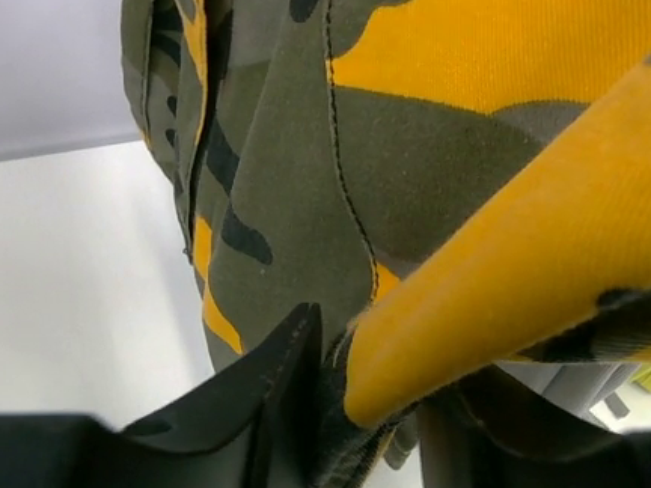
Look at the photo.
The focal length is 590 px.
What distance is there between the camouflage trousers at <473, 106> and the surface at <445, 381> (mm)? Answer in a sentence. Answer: Measured point to point, the camouflage trousers at <473, 106> and the surface at <445, 381> are 60 mm apart.
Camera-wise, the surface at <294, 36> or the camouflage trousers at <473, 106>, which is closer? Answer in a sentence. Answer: From the camera's viewpoint, the closer of the surface at <294, 36> and the camouflage trousers at <473, 106> is the camouflage trousers at <473, 106>.
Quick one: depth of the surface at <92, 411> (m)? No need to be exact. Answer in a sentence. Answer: The distance from the camera to the surface at <92, 411> is 0.39 m.
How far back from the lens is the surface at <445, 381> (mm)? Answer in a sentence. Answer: The distance between the lens and the surface at <445, 381> is 88 mm.
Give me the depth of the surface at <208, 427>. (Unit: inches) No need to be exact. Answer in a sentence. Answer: Relative to the camera, the surface at <208, 427> sits at a depth of 3 in.
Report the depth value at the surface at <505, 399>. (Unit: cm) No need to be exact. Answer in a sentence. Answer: The surface at <505, 399> lies at roughly 8 cm from the camera.
